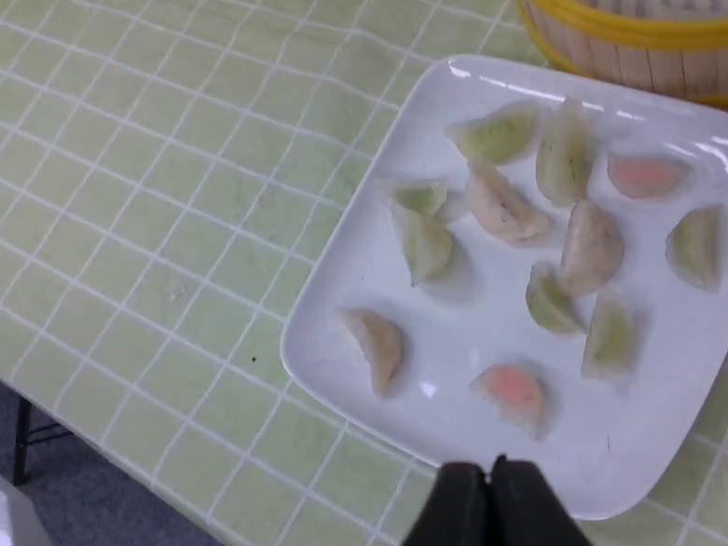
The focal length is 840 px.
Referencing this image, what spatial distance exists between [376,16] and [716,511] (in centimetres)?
39.9

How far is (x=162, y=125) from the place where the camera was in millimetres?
646

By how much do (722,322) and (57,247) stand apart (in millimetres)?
458

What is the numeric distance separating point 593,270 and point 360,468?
172mm

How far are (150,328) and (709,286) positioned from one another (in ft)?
1.159

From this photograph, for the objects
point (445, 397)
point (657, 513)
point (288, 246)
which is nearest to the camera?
point (657, 513)

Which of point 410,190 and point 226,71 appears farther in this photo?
point 226,71

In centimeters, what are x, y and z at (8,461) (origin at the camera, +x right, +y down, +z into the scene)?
(-60.6, 32.6, 152.8)

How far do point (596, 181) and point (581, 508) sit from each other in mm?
190

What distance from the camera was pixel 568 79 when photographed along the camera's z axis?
1.637 feet

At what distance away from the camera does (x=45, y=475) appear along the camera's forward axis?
1485 mm

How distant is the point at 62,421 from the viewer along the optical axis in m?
0.576

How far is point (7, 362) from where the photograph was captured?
24.00 inches

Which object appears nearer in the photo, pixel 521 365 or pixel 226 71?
pixel 521 365

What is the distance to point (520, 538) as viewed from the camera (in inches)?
3.54

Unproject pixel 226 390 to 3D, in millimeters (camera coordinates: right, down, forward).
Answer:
(-85, 73, 534)

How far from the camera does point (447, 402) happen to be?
47.0cm

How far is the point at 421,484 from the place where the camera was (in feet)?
1.510

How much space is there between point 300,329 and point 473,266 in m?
0.109

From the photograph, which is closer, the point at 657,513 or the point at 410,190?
the point at 657,513

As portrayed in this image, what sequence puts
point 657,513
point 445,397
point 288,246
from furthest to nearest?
point 288,246, point 445,397, point 657,513

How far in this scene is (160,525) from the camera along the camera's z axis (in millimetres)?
1361

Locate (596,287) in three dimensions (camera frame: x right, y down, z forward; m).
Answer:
(0.129, 0.008, 0.460)
